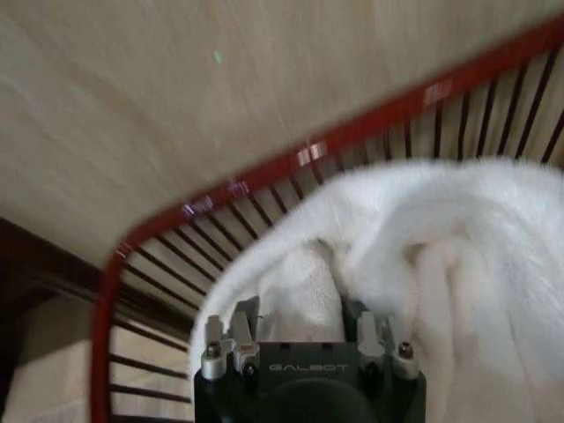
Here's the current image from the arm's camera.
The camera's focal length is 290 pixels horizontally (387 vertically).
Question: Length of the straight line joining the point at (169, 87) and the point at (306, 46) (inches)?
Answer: The estimated distance from the point at (306, 46) to the point at (169, 87) is 4.1 inches.

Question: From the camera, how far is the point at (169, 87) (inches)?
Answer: The camera sees the point at (169, 87) at a depth of 8.5 inches.

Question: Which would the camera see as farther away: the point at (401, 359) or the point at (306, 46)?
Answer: Comparing the point at (306, 46) and the point at (401, 359), the more distant object is the point at (306, 46).

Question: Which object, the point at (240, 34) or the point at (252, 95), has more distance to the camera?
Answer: Comparing the point at (240, 34) with the point at (252, 95), the object at greater depth is the point at (252, 95).

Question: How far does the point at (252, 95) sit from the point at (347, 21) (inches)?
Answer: Straight-line distance, the point at (347, 21) to the point at (252, 95): 3.1 inches.

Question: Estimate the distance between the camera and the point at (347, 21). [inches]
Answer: The image puts the point at (347, 21) at a depth of 7.5 inches.

